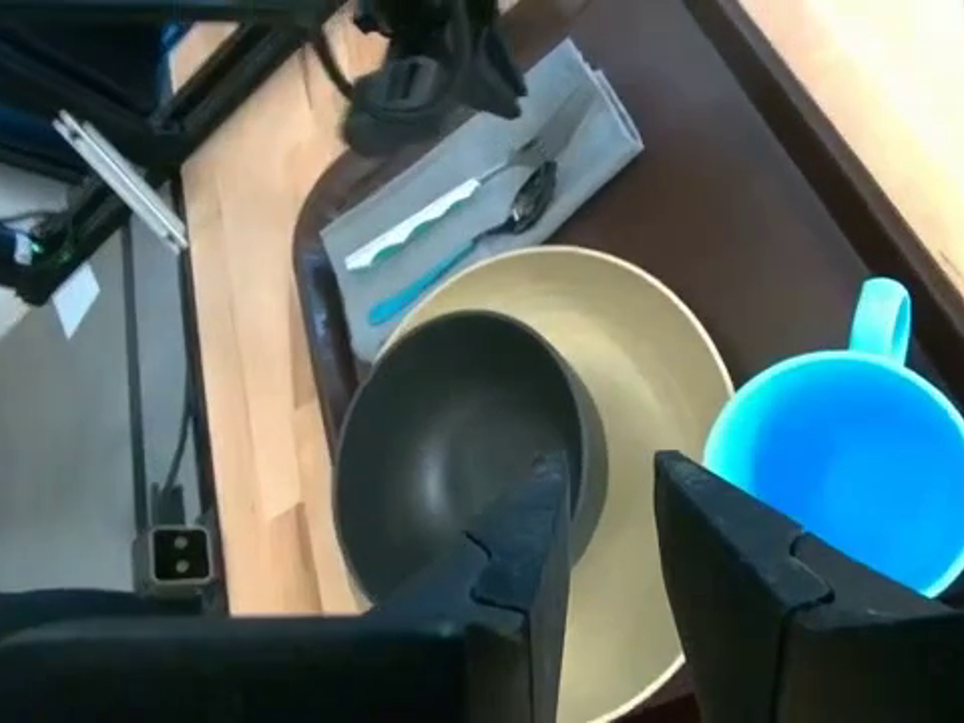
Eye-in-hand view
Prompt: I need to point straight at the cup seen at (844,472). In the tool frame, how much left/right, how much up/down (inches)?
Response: right 4 inches, down 3 inches

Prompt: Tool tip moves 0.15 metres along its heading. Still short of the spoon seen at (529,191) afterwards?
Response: yes

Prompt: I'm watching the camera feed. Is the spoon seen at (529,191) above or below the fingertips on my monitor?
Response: above

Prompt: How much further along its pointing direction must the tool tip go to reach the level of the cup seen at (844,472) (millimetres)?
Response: 143 millimetres

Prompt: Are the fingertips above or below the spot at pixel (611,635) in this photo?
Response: above

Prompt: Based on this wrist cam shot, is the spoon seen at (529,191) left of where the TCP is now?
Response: yes

